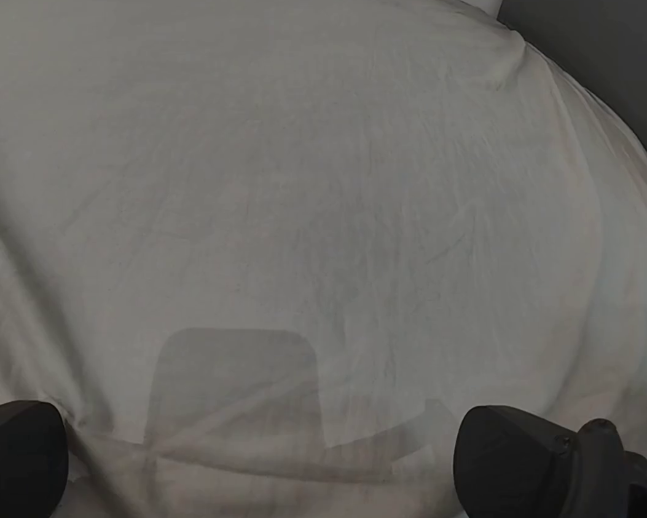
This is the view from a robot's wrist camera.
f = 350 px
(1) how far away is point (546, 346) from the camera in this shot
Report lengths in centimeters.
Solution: 14.8 cm
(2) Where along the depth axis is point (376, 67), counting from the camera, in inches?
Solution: 10.8 in
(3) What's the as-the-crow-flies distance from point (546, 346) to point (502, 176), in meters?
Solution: 0.125 m
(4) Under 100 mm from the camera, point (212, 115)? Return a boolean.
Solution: false
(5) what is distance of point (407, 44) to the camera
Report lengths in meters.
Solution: 0.348 m
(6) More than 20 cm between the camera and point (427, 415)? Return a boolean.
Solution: false
